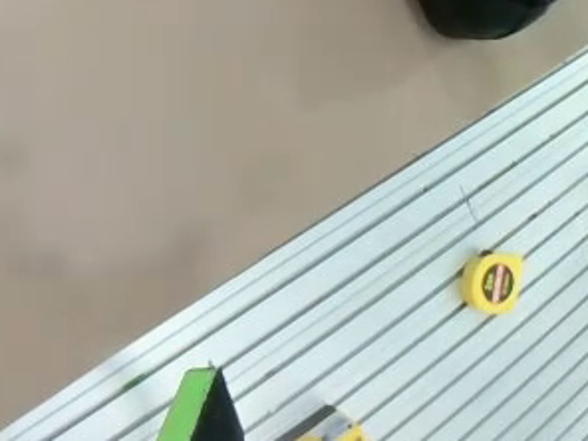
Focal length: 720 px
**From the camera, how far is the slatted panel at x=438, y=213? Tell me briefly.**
Estimated at 669 mm.

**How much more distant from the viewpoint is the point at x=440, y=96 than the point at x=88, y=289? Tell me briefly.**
84 mm farther.

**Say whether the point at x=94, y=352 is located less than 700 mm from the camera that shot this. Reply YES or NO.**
YES.

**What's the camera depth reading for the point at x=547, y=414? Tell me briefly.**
It's about 747 mm away.

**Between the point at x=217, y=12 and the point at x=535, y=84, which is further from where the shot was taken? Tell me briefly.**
The point at x=535, y=84.

